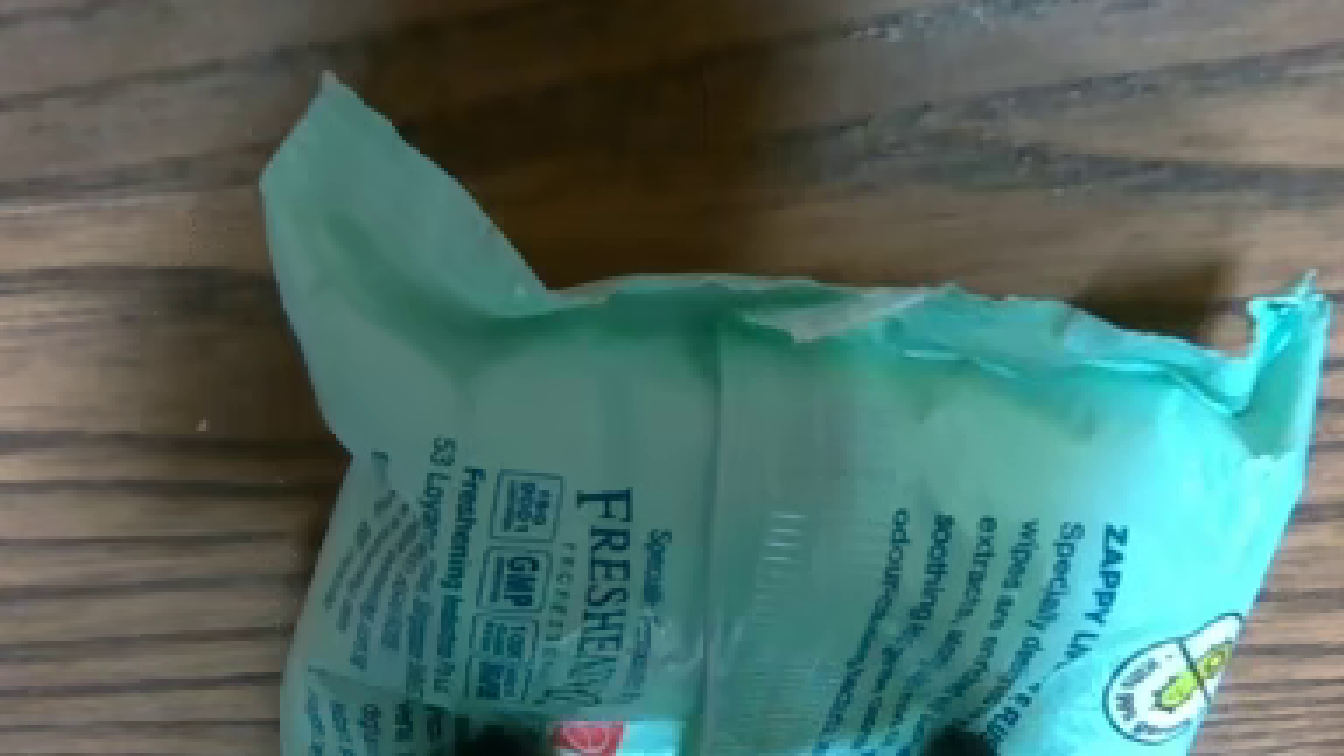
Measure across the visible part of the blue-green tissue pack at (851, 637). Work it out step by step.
Actual size ≈ 7.0 cm
Edge pixels: (330, 527), (1206, 713)
Apparent size = √((1206 − 330)² + (713 − 527)²) = 896 px
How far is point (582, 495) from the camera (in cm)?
8.1
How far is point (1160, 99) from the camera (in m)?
0.092
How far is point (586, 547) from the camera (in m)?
0.081
